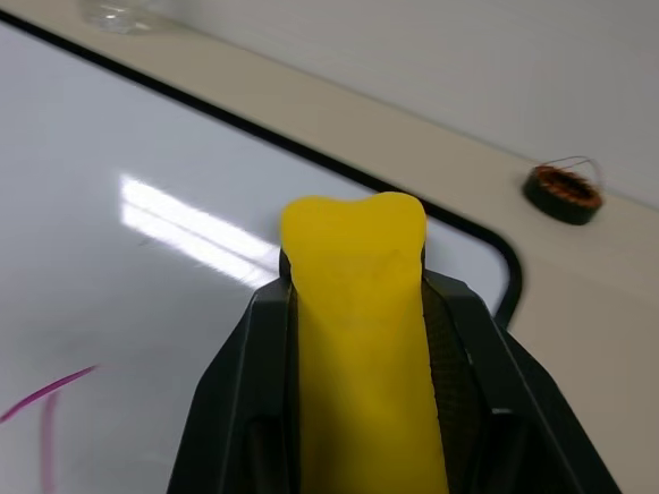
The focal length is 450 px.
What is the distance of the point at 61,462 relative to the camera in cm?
10.3

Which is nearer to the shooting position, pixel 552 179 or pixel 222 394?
pixel 222 394

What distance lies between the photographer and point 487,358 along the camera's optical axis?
0.069 meters

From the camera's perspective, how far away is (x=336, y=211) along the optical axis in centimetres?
10.8

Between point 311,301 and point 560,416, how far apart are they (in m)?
0.048

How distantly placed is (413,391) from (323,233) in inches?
1.54

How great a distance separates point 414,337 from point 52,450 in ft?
0.297

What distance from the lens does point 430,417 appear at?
0.084m

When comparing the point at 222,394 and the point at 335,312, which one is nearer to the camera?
the point at 222,394

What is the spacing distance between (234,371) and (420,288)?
0.046 meters

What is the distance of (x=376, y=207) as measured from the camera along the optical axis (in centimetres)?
10.9

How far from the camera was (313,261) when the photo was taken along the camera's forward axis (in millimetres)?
99

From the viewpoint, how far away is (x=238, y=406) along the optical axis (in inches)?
2.41

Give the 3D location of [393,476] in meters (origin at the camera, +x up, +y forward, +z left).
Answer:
(-0.040, 0.077, -0.011)

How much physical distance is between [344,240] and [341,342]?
0.025 metres

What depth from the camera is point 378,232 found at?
10.4cm

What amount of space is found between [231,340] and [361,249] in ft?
0.124

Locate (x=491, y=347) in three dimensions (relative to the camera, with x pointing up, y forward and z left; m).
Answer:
(-0.016, 0.071, -0.025)

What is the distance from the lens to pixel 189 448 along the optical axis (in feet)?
0.195

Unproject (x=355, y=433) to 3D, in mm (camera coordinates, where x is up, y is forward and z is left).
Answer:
(-34, 81, -5)

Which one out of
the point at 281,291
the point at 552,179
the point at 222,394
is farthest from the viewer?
the point at 552,179

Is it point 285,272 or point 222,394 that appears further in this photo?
point 285,272

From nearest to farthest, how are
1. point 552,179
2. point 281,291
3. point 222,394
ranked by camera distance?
point 222,394 < point 281,291 < point 552,179
